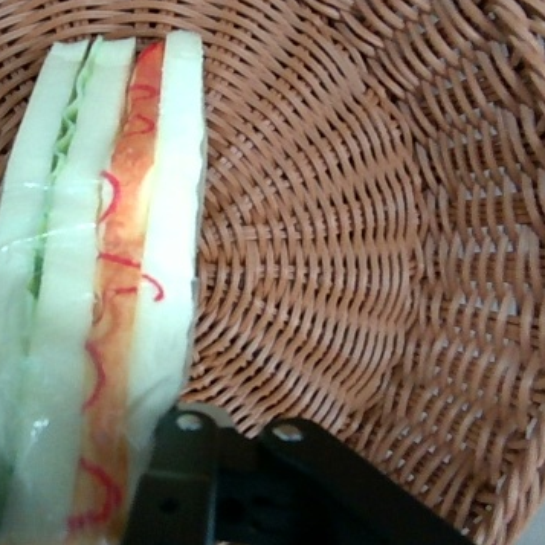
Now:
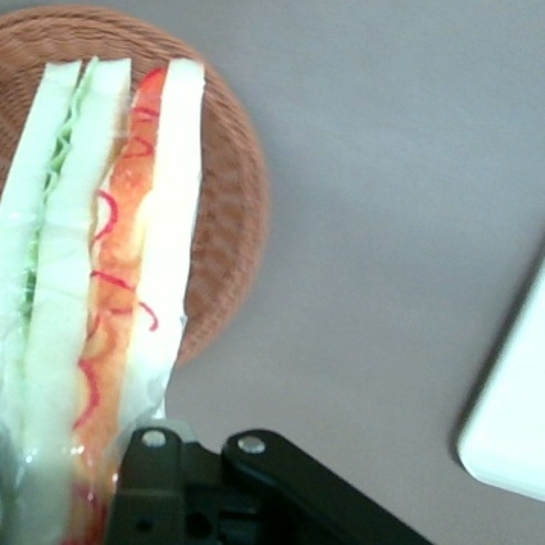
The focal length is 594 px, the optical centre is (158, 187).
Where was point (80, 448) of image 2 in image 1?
moved
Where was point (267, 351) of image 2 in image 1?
out of view
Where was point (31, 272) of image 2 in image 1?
moved
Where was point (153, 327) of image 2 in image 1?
moved
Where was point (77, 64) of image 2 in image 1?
moved
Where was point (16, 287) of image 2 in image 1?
moved
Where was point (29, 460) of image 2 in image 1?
moved
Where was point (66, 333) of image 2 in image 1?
moved
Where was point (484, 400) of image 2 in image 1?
out of view
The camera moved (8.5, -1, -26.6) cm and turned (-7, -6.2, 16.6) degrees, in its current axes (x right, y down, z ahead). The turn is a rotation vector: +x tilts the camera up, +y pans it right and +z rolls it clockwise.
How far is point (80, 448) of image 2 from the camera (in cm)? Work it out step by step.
Same point in image 1: it moved, so can't triangulate
Depth ≈ 11.5 cm
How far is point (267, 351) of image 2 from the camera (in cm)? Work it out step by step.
Same point in image 1: out of view, so can't triangulate
Depth ≈ 52.2 cm
